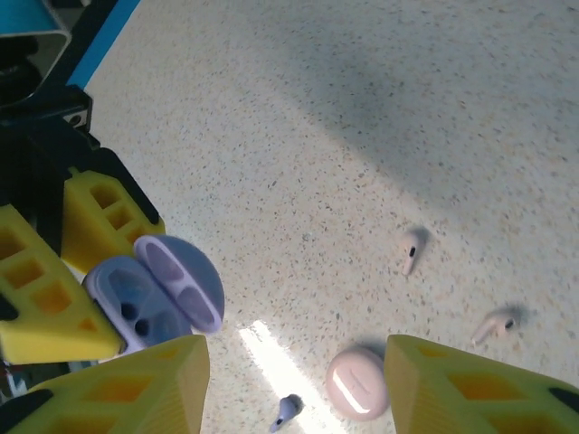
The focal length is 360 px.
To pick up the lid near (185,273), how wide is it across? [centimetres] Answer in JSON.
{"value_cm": 2.1}
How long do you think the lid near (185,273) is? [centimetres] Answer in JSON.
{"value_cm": 4.1}
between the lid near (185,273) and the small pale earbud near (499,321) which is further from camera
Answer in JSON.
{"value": "small pale earbud"}
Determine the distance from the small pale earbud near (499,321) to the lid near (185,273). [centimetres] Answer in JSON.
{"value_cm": 20.0}
